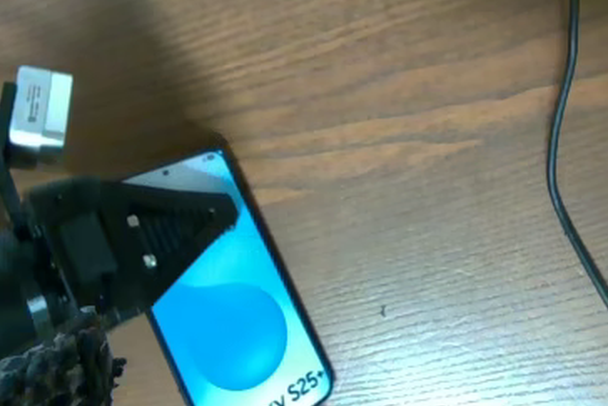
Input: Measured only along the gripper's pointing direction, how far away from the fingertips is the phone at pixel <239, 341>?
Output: 6.4 inches
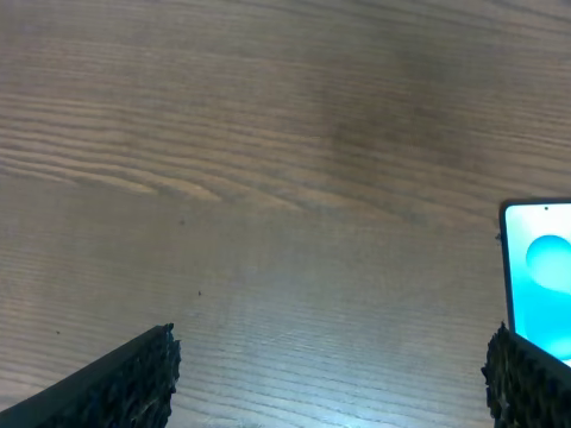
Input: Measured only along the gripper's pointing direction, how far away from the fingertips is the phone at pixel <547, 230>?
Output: 8.5 inches
